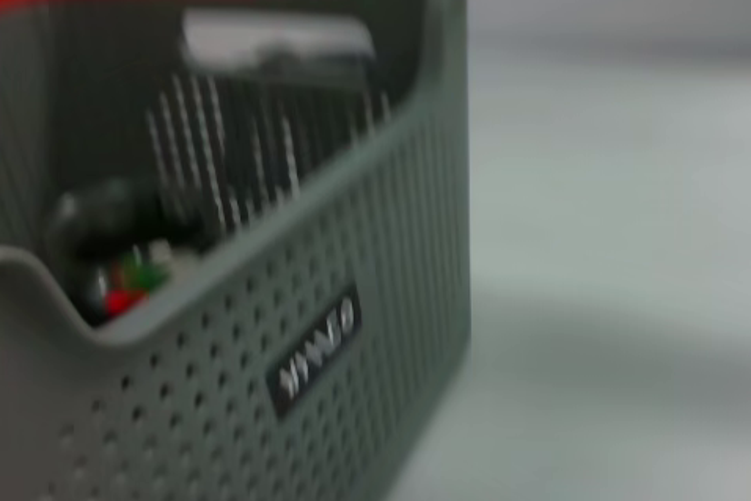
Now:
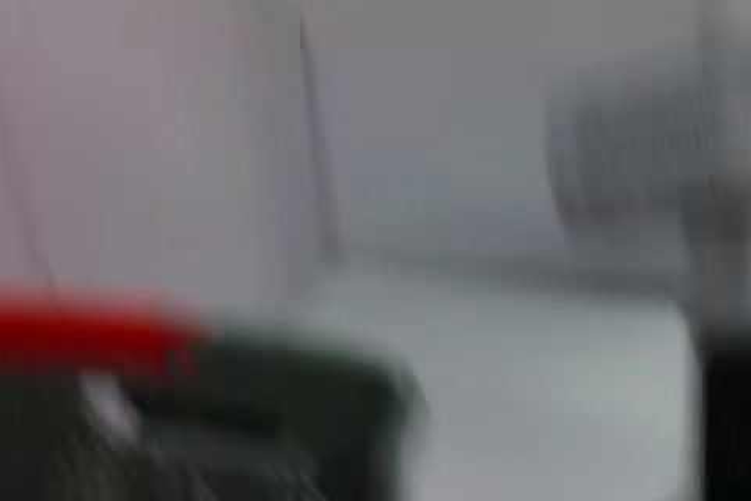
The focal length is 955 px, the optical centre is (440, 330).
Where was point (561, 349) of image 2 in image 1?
[657, 64]
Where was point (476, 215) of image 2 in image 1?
out of view
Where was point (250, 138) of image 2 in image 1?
out of view
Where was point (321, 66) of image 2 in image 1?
out of view
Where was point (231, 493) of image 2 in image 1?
[298, 88]
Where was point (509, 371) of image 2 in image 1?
[600, 82]
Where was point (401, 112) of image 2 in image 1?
out of view
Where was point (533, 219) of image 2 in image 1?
out of view
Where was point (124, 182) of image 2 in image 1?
out of view
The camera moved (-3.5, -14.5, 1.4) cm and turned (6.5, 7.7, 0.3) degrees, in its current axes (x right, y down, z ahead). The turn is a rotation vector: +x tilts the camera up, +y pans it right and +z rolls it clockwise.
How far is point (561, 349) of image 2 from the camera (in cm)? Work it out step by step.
In image 1: (657, 64)
Lens distortion: small
Without the rotation = (657, 64) rotated by (-6.5, -7.7, -0.3) degrees = (521, 181)
Disparity in y = 181 - 349 = -168 px
Pixels from centre = 181 - 330 = -149 px
Depth = (focal length * move down - pixels from centre * move ahead) / disparity = (955 * (-14.5) - (-149) * 1.4) / (-168) = (-13847.5 - (-208.6)) / (-168) = -13638.9 / (-168) = 81.2 cm
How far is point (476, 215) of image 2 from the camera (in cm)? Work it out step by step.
In image 1: out of view, so can't triangulate
Estimated depth ≈ 86.5 cm
